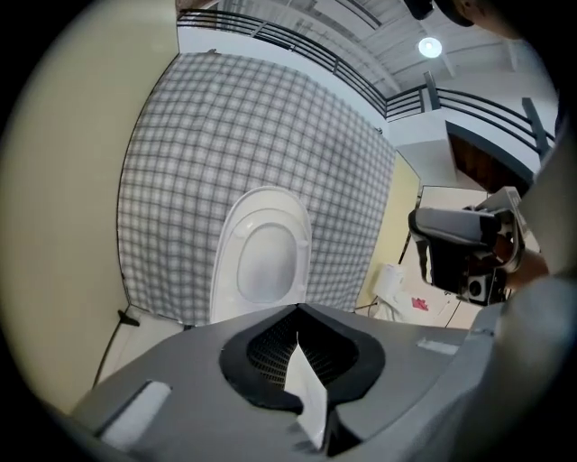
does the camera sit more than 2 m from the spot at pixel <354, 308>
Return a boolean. false
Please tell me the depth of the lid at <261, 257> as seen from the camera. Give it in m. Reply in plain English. That's 0.51 m.
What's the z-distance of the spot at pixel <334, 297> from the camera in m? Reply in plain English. That's 1.05 m.
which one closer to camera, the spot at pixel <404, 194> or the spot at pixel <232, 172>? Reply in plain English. Pretty sure it's the spot at pixel <232, 172>.
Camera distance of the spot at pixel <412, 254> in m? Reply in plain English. Roughly 1.32 m from the viewpoint.
